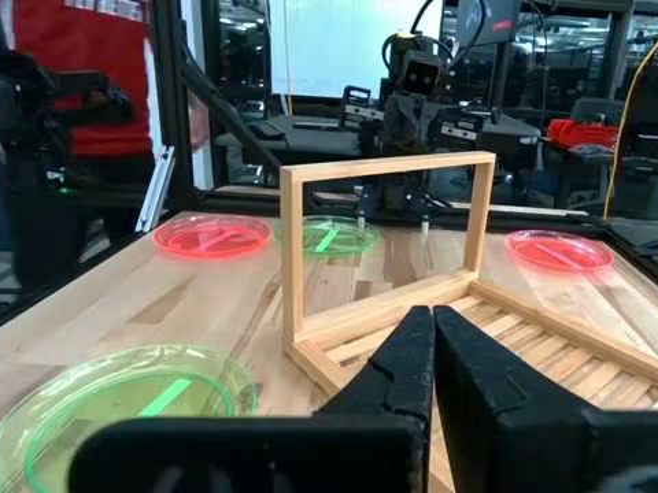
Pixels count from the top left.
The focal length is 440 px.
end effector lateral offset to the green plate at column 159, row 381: Left: 20 cm
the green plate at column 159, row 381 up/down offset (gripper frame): Down: 17 cm
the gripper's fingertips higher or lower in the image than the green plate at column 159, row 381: Higher
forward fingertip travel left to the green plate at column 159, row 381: 20 cm
